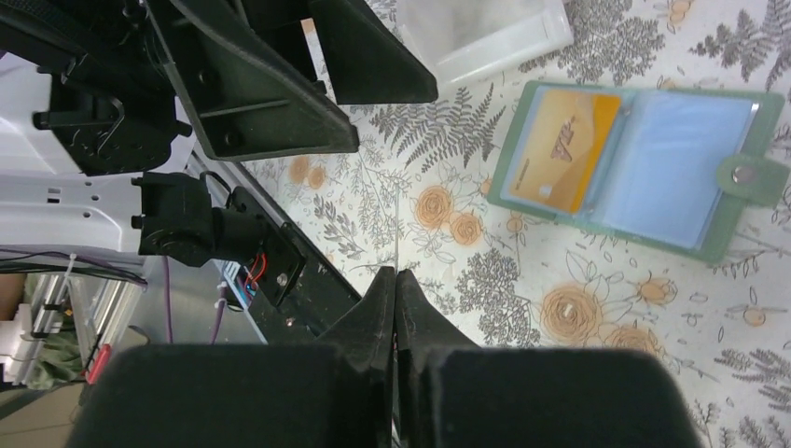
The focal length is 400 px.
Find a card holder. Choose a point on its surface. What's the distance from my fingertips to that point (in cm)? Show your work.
Where the fingertips would meet: pixel (397, 278), depth ≈ 14.9 cm
Card holder: pixel (690, 135), depth ≈ 24.4 cm
Forward = object depth - fingertip depth = 24.4 - 14.9 = 9.5 cm
Right of the fingertips ≈ 17.9 cm
Down from the fingertips ≈ -7.5 cm
Distance = √(forward² + right² + down²) = √(9.5² + 17.9² + (-7.5)²) = 21.6 cm
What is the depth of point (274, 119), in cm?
18.0
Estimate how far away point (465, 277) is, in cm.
33.3
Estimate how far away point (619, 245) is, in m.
0.268
